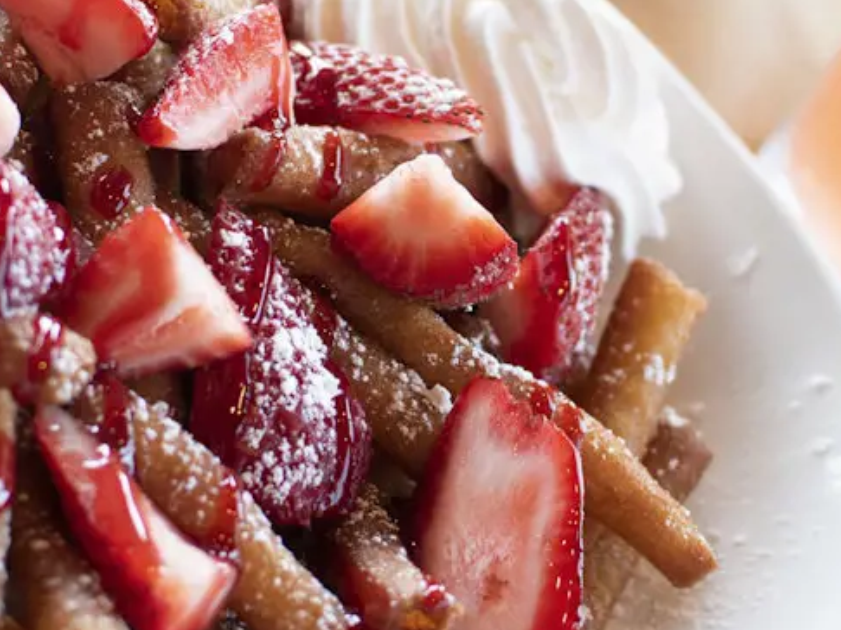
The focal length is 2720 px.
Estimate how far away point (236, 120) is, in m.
0.40
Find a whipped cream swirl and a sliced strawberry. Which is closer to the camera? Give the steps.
Whipped cream swirl: pixel (488, 23), depth ≈ 45.3 cm
Sliced strawberry: pixel (279, 390), depth ≈ 38.0 cm
Compare the depths: 38.0 < 45.3
Closer to the camera: sliced strawberry
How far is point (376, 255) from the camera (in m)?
0.41
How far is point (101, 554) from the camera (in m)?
0.35
